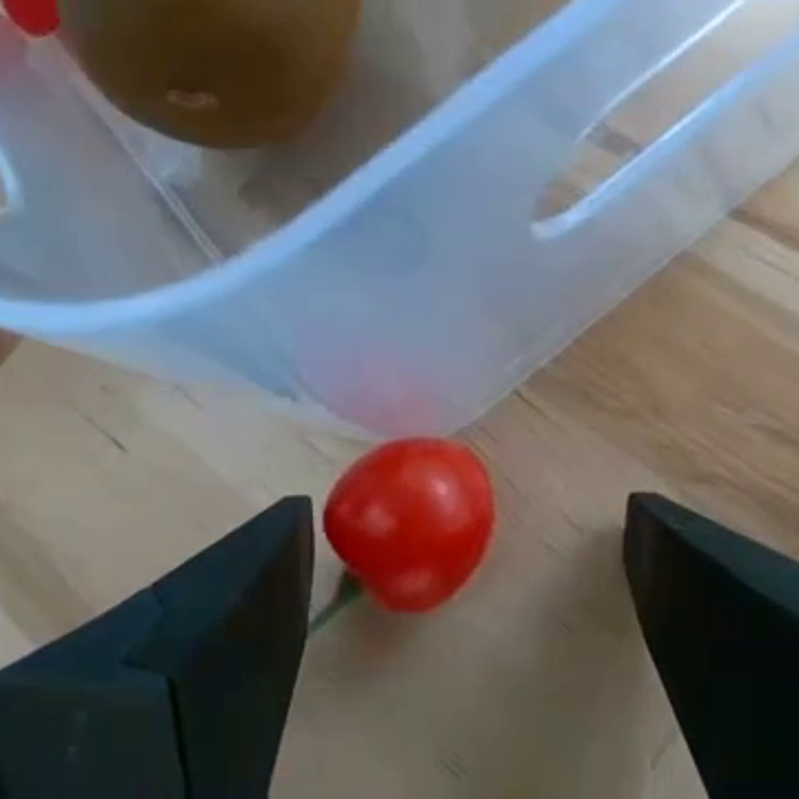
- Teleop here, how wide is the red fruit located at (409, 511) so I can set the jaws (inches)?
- Roughly 0.9 inches.
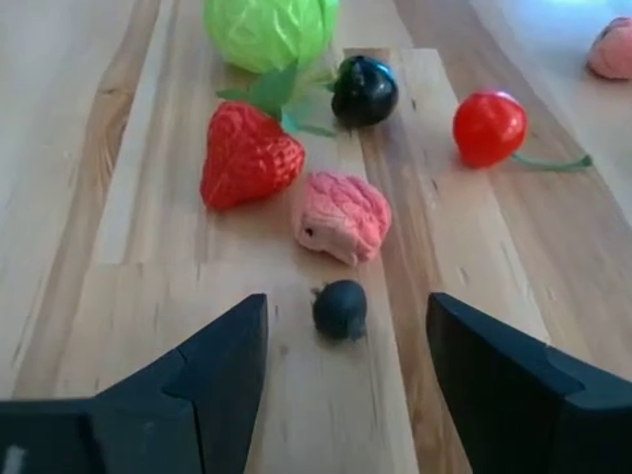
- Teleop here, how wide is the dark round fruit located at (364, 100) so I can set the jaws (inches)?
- Roughly 0.9 inches.
